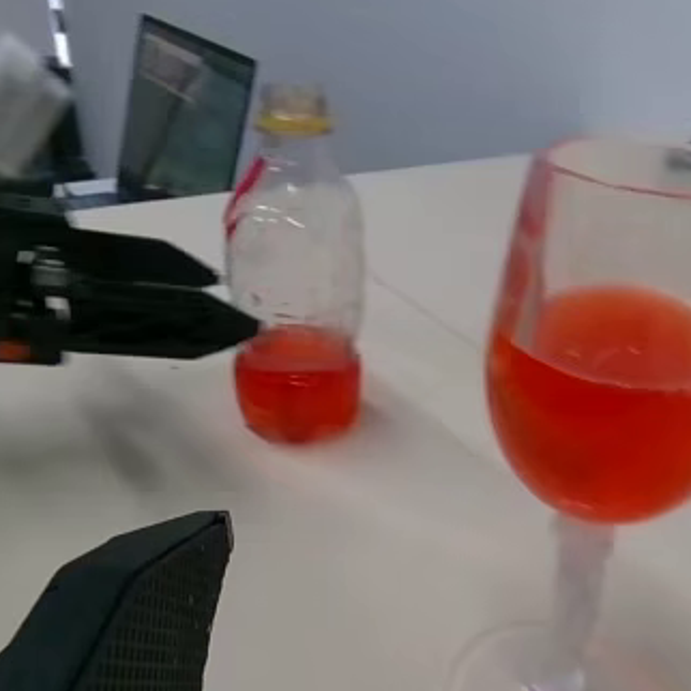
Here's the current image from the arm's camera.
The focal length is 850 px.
Prompt: With zero at the image's left edge, would a horizontal ruler reading at the bottle located at x=297, y=247 exceed one at the drink?
Response: no

Prompt: If an editor dragged the two together until they overlapped, respecting occlusion by depth, which of the drink or the bottle located at x=297, y=247 would get covered?
Response: the bottle

Prompt: If a cord tied at the lens exactly reached the bottle located at x=297, y=247, would it be too short for the drink?
Response: no

Prompt: If the drink were pushed directly toward the centre of the photo, which way would it move in the image, left or right?
Response: left

Prompt: If objects were handed over in order from the top of the image to the bottom, which of the bottle located at x=297, y=247 or the drink would be handed over last?
Response: the drink

Prompt: Working up from the photo's lower edge, would the drink be met later than the bottle located at x=297, y=247?
Response: no

